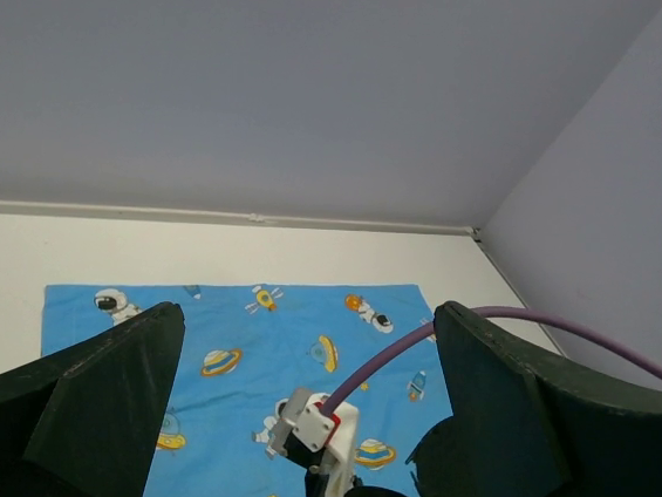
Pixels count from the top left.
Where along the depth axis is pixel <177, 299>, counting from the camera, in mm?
571 millimetres

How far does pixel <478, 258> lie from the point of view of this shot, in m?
0.951 metres

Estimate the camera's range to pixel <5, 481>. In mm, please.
67 millimetres

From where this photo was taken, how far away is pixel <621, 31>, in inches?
29.8 inches

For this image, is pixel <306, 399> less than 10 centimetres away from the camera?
Nope

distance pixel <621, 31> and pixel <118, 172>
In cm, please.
81.8 centimetres

